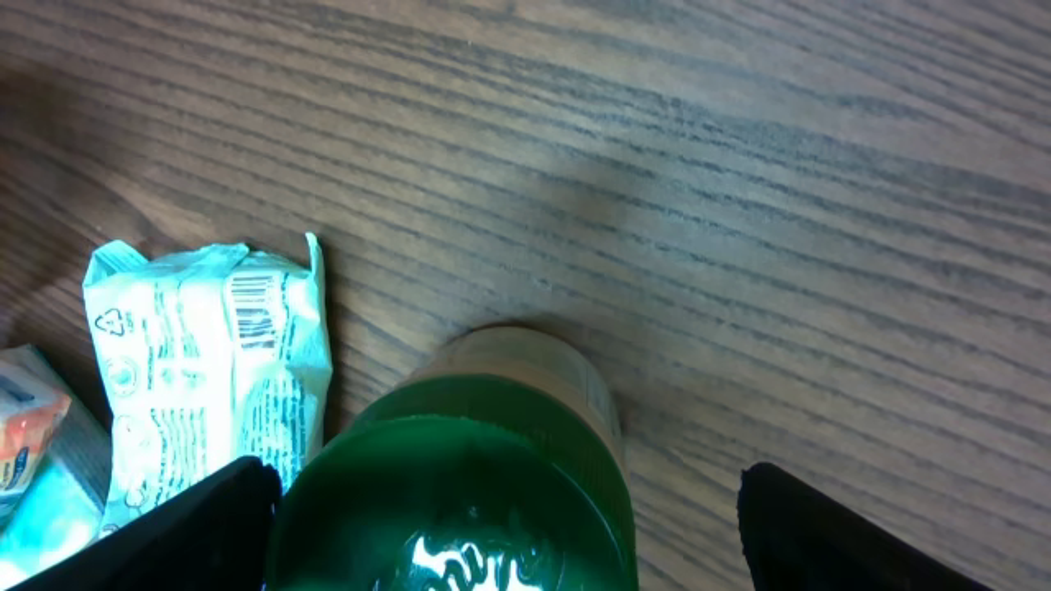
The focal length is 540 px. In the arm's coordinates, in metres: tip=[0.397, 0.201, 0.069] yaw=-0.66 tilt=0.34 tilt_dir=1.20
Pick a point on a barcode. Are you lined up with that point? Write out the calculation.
Barcode: at (250, 286)
Where the gripper would land: (519, 488)
Gap right in the picture ≈ -0.087 m
Gap up in the picture ≈ 0.029 m
Picture right, in the arm's axes = (cos(yaw), sin(yaw)) = (cos(-0.66), sin(-0.66)) = (0.790, -0.613)
Picture up, in the arm's axes = (-sin(yaw), cos(yaw)) = (0.613, 0.790)
Move = gap right × picture right + gap up × picture up = -0.087 × (0.790, -0.613) + 0.029 × (0.613, 0.790) = (-0.051, 0.076) m
Goal = tip + move = (0.397, 0.201) + (-0.051, 0.076) = (0.346, 0.277) m
Length of the move = √((-0.051)² + 0.076²) = 0.092 m
Lined up (within 0.02 m)? 0.092 ≥ 0.02, so no
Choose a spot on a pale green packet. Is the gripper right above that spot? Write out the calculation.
Pale green packet: at (206, 317)
Where the gripper would land: (519, 488)
Gap right in the picture ≈ -0.102 m
Gap up in the picture ≈ 0.020 m
Picture right, in the arm's axes = (cos(yaw), sin(yaw)) = (cos(-0.66), sin(-0.66)) = (0.790, -0.613)
Picture up, in the arm's axes = (-sin(yaw), cos(yaw)) = (0.613, 0.790)
Move = gap right × picture right + gap up × picture up = -0.102 × (0.790, -0.613) + 0.020 × (0.613, 0.790) = (-0.068, 0.078) m
Goal = tip + move = (0.397, 0.201) + (-0.068, 0.078) = (0.329, 0.279) m
Length of the move = √((-0.068)² + 0.078²) = 0.103 m
Lined up (within 0.02 m)? 0.103 ≥ 0.02, so no
